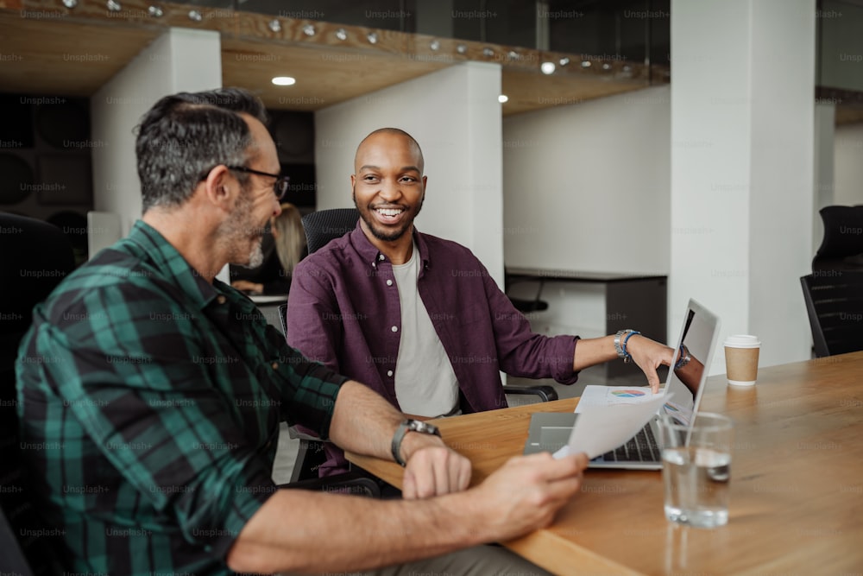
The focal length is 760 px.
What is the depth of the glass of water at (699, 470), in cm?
98.1
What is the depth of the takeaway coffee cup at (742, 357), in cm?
187.7
